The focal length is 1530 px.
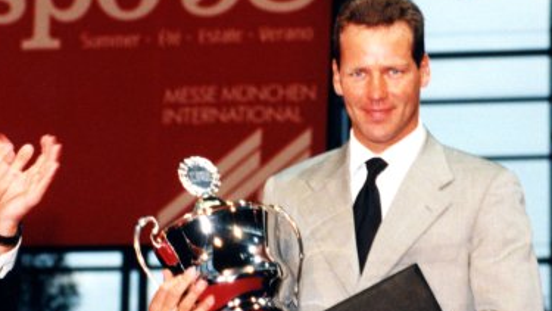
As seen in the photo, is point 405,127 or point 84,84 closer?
point 405,127

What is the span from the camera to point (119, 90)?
8.34m

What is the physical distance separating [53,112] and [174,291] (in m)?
5.54

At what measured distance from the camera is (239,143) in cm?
813

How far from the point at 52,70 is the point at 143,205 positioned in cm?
92

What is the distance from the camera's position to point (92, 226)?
8.31m

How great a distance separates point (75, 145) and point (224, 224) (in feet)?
17.8

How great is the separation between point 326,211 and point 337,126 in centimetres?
617

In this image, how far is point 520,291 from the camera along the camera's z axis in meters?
2.89

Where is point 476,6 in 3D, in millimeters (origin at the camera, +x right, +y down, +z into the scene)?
(1664, -1236, 12714)

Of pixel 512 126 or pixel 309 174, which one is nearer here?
pixel 309 174

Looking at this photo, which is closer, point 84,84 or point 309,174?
point 309,174

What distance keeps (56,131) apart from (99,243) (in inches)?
25.6

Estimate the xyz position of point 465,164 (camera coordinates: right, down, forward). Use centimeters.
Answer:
(38, 2, 309)

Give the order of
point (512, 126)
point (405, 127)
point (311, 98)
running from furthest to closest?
point (512, 126)
point (311, 98)
point (405, 127)

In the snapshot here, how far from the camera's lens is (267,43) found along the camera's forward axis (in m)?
8.18

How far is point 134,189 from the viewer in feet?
27.1

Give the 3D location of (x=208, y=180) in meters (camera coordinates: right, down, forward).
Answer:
(-0.14, 0.05, 3.09)

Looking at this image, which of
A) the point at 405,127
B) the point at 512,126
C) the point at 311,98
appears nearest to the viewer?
the point at 405,127

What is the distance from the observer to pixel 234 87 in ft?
27.0

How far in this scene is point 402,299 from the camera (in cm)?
290

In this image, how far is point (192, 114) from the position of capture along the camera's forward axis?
8.28 m

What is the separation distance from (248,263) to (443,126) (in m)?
9.83
